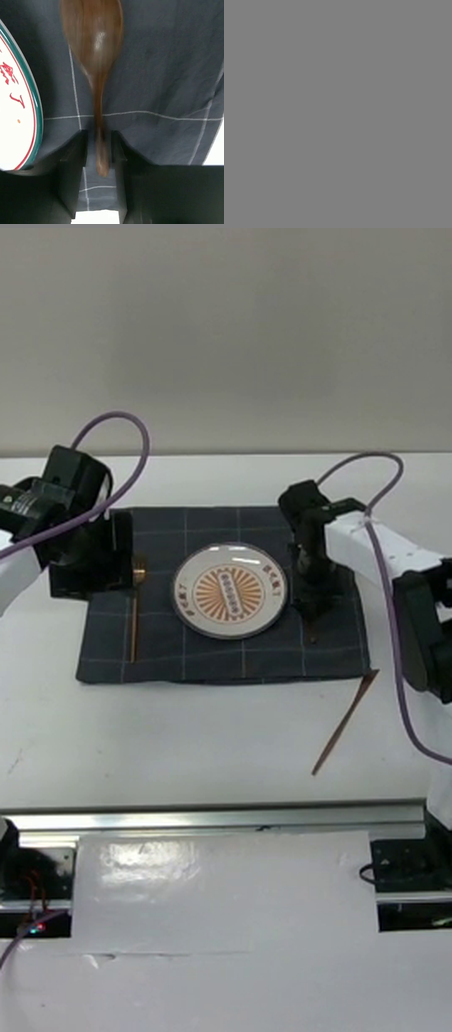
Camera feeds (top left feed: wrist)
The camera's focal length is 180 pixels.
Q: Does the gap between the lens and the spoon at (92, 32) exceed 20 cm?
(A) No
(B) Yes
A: (A) No
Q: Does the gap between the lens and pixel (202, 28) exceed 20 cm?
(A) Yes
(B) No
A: (B) No
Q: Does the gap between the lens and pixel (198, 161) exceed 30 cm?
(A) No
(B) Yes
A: (A) No
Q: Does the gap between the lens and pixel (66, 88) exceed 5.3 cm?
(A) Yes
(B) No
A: (A) Yes
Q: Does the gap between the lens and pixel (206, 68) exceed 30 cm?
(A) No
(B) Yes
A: (A) No
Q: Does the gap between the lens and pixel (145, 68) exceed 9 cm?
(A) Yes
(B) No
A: (A) Yes
